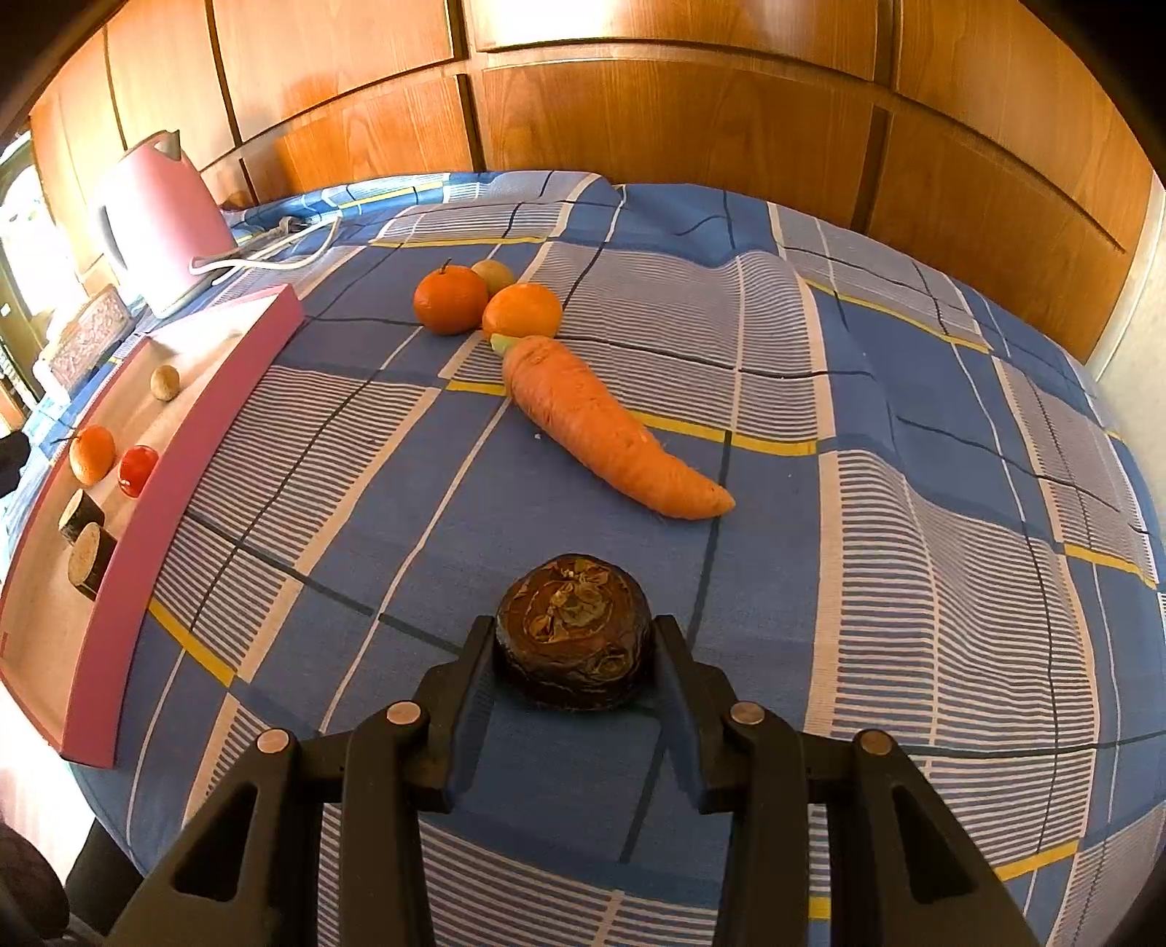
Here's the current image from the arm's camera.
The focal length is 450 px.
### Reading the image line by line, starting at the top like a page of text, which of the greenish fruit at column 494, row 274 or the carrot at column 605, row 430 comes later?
the carrot

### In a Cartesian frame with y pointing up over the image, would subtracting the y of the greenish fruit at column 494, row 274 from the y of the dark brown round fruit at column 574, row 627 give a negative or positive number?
negative

